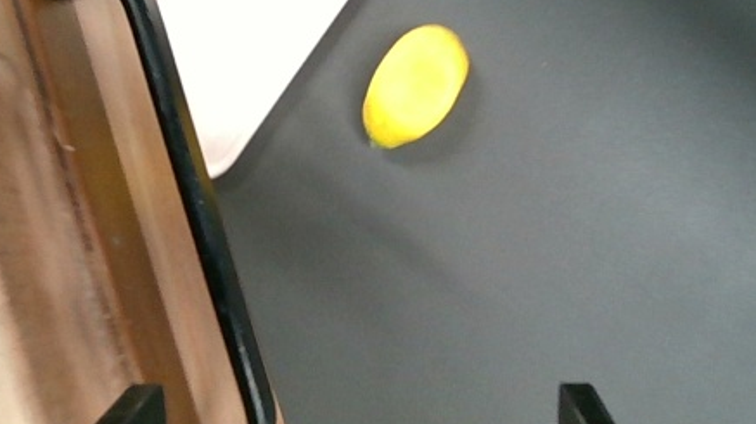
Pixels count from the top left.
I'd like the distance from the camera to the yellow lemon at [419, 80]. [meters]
0.416
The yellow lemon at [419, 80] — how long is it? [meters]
0.087
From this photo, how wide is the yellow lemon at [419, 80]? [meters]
0.053
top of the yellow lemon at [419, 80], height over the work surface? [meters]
0.041
